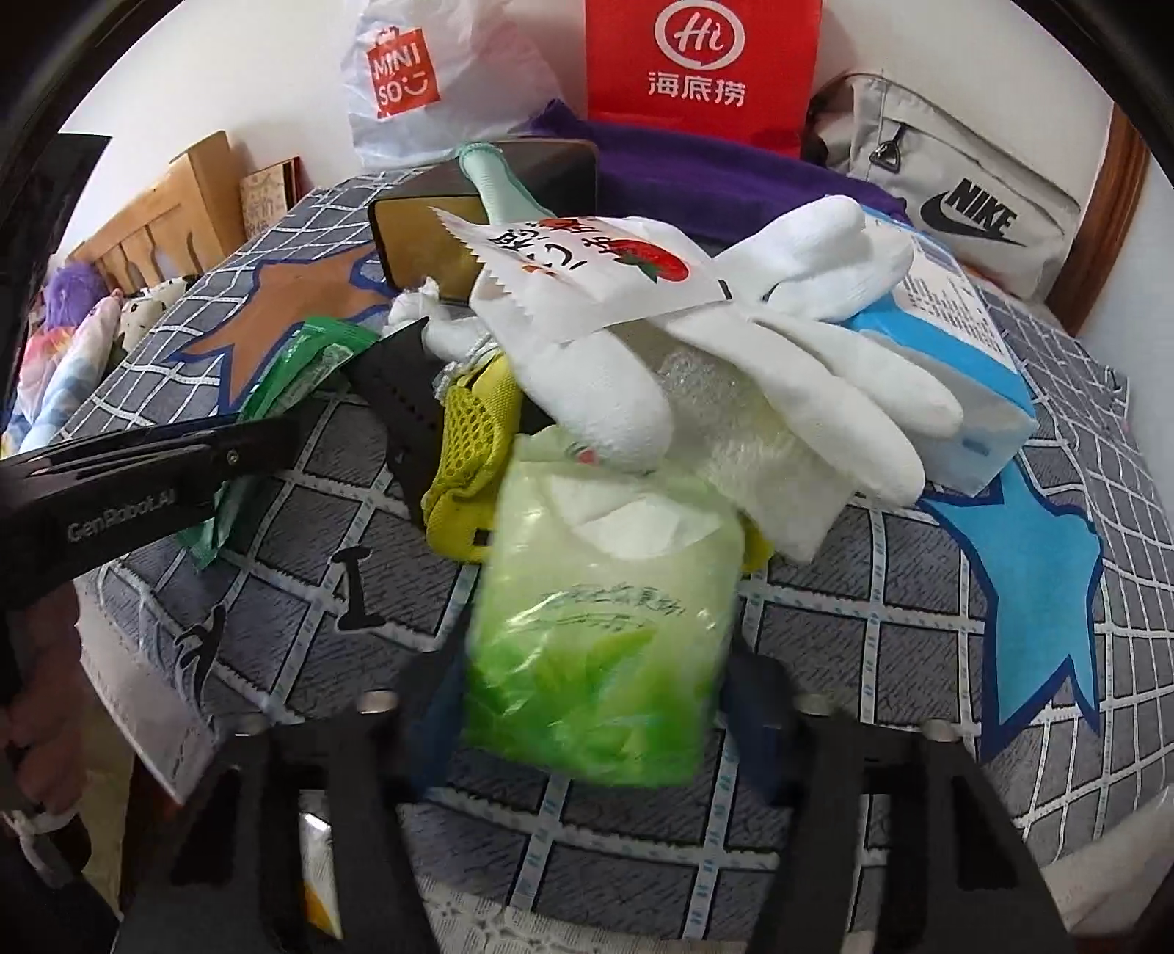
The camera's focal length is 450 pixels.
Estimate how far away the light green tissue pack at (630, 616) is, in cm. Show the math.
True span ~ 5.6 cm
Opposite edges: (480, 584), (728, 638)
Span in the image = sqrt((728 - 480)**2 + (638 - 584)**2) = 254 px
Depth = focal length * true span / span in the image = 450 * 5.6 / 254 = 9.9 cm
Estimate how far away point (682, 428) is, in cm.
9.5
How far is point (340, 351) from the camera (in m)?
0.157
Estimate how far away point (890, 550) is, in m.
0.131
